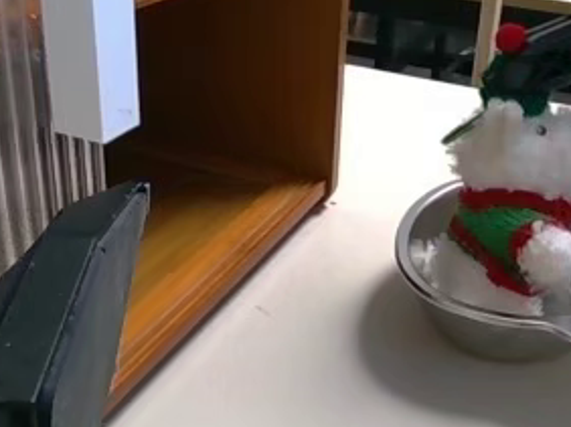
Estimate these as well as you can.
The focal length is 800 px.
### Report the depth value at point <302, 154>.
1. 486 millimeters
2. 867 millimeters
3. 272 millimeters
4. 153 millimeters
1. 486 millimeters

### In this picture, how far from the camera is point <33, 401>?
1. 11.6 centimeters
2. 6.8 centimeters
2. 6.8 centimeters

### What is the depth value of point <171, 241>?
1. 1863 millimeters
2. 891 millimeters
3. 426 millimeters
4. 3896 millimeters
3. 426 millimeters

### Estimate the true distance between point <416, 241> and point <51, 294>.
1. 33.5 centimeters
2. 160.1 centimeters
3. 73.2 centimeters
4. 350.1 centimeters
1. 33.5 centimeters

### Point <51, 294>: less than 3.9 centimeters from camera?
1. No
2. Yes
1. No

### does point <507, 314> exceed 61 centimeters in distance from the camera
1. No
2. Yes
1. No

